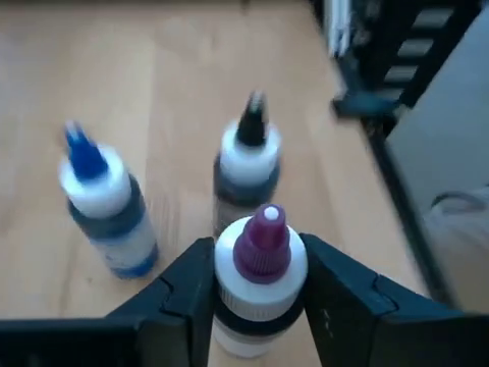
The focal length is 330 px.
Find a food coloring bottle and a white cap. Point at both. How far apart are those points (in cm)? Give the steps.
Food coloring bottle: pixel (262, 258), depth ≈ 8.0 cm
White cap: pixel (245, 305), depth ≈ 8.6 cm
Gap in the image plane ≈ 1.4 cm
Depth gap = 8.6 − 8.0 = 0.6 cm
Distance = √(gap in the image plane² + depth gap²) = √(1.4² + 0.6²) = 1.5 cm
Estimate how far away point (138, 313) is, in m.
0.06
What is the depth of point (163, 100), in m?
0.31
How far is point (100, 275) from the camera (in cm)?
21.5
